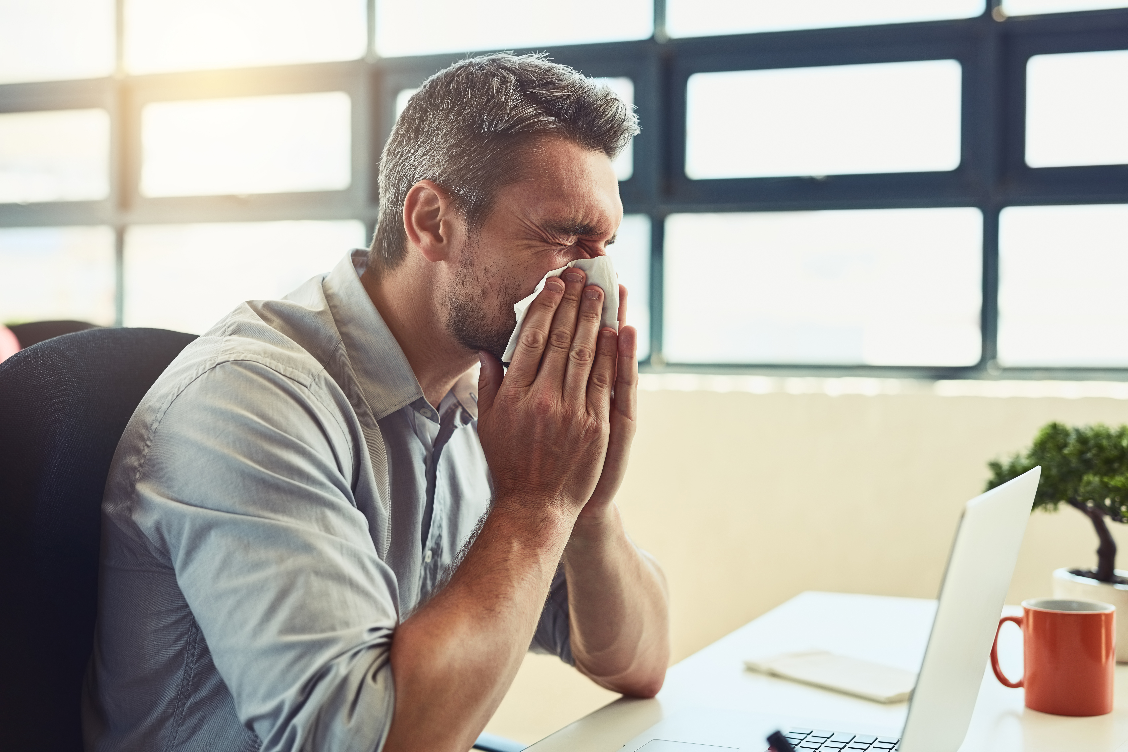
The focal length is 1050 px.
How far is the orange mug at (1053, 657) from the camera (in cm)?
110.5
